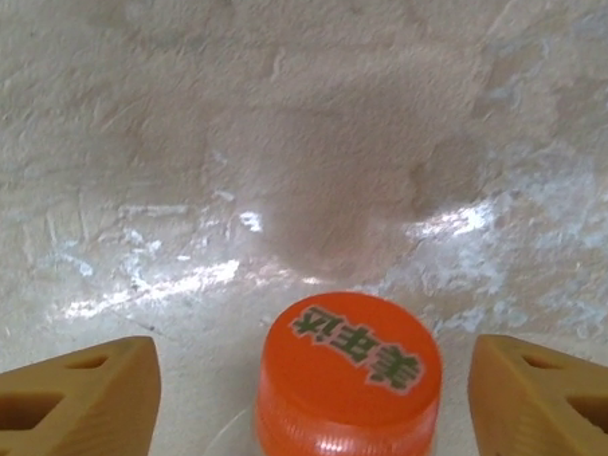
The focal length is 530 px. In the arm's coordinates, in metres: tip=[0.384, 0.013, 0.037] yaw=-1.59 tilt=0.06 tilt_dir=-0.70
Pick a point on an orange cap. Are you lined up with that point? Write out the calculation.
Orange cap: at (348, 368)
Going straight down, the gripper lands at: (314, 360)
Offset right in the image ≈ 0.005 m
Offset up in the image ≈ 0.007 m
Image right, in the arm's axes = (cos(yaw), sin(yaw)) = (cos(-1.59), sin(-1.59)) = (-0.019, -1.000)
Image up, in the arm's axes = (-sin(yaw), cos(yaw)) = (1.000, -0.019)
Move = offset right × image right + offset up × image up = 0.005 × (-0.019, -1.000) + 0.007 × (1.000, -0.019) = (0.007, -0.005) m
Target = tip + move = (0.384, 0.013) + (0.007, -0.005) = (0.391, 0.008) m
Distance to move = √(0.007² + (-0.005)²) = 0.009 m
Lined up (within 0.02 m)? 0.009 < 0.02, so yes
